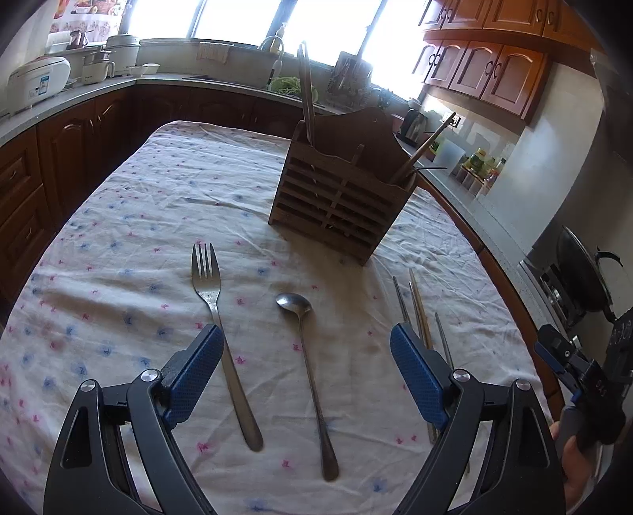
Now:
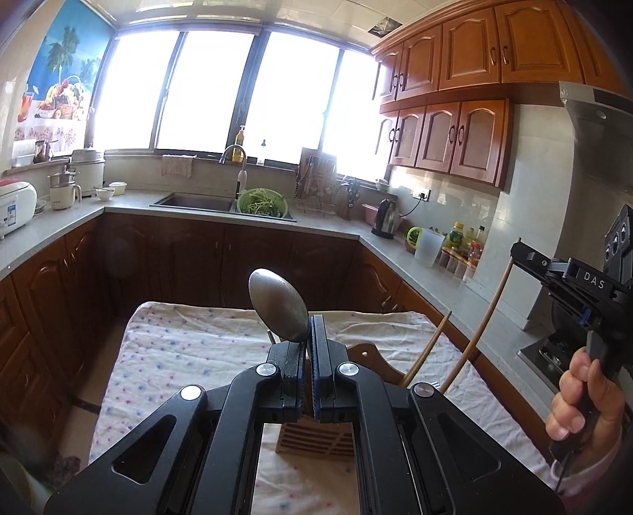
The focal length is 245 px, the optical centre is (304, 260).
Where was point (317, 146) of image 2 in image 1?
[356, 53]
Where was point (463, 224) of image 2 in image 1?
[485, 151]
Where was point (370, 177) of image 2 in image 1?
[403, 95]
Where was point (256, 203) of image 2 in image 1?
[288, 88]
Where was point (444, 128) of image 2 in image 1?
[482, 61]
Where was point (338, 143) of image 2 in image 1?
[377, 56]
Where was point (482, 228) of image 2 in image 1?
[503, 160]
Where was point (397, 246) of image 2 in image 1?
hidden
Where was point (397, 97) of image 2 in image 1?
[442, 27]
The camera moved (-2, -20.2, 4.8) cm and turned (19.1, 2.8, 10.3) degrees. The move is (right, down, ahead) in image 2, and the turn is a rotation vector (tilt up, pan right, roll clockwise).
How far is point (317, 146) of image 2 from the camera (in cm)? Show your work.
Match in image 1: (356, 53)
Lens distortion: too large to triangulate
Depth by eye ≈ 178.3 cm
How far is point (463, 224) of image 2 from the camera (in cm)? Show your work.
Match in image 1: (485, 151)
Lens distortion: too large to triangulate
Depth by eye ≈ 119.1 cm
